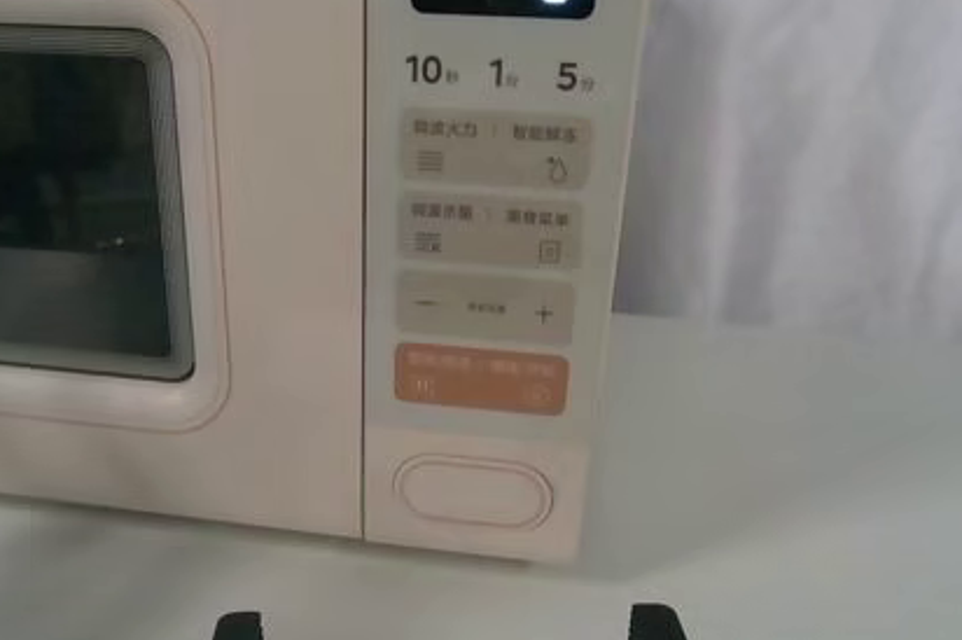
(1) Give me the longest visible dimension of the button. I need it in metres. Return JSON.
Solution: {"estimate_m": 0.057}
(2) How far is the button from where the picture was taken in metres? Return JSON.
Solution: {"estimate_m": 0.331}
